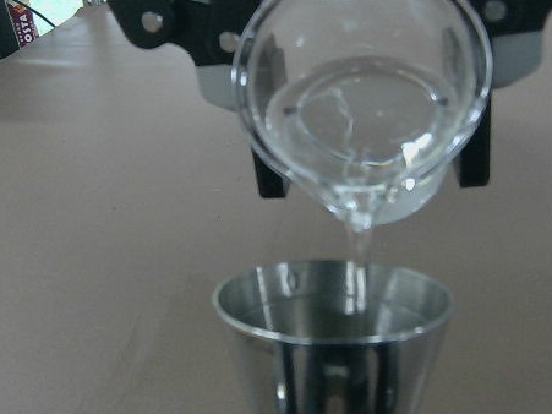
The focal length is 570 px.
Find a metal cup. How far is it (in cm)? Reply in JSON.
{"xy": [334, 360], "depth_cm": 13.1}
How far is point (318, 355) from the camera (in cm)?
13.1
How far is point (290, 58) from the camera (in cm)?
12.3
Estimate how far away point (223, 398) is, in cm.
31.8
